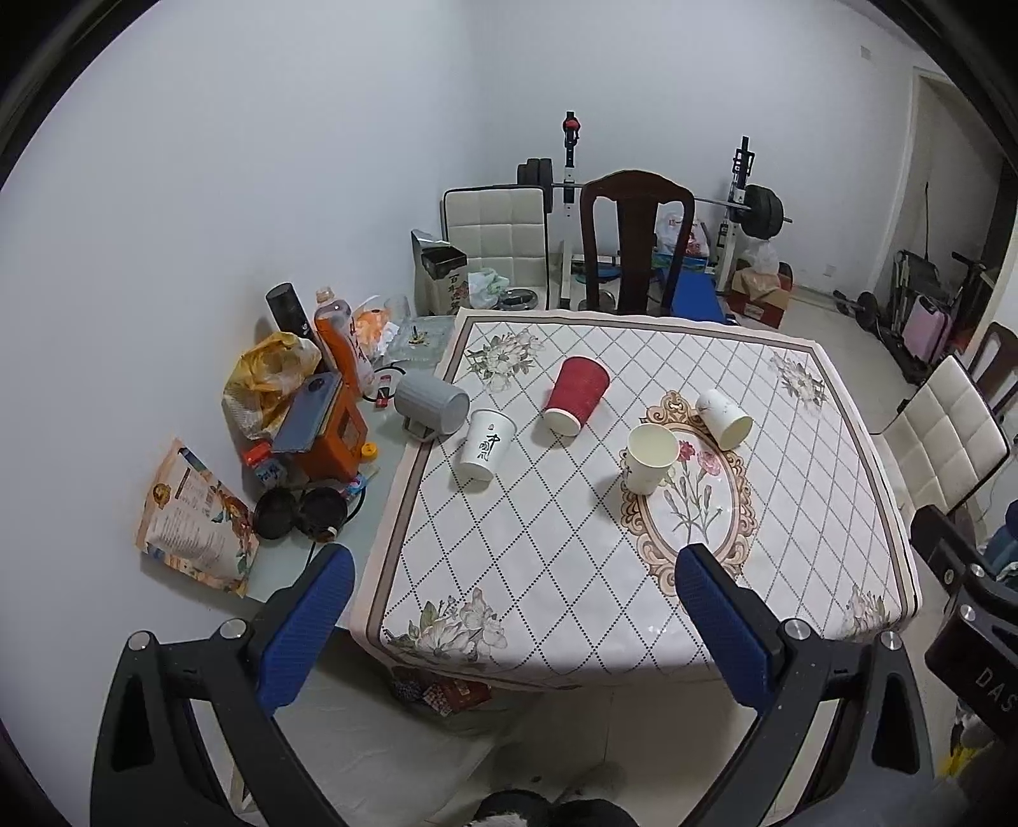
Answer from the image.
> If a scanner swept across the photo starting from its right edge, which would it reach first, the cream cup located at (649, 458) or the grey mug?
the cream cup
> As a shutter curtain closes across the frame starting from the right, which is hidden last, the grey mug or the plain white cup located at (724, 417)?
the grey mug
